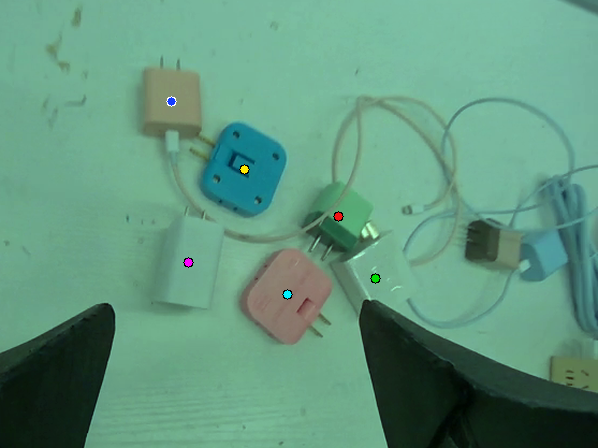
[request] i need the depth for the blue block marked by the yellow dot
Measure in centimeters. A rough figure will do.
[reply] 32
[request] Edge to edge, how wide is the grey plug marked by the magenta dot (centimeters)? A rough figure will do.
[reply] 4
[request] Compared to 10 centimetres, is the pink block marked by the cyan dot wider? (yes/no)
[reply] No
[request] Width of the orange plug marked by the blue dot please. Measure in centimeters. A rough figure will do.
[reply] 4
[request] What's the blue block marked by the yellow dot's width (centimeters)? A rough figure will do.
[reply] 6
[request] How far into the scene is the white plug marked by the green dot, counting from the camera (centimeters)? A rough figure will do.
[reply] 33
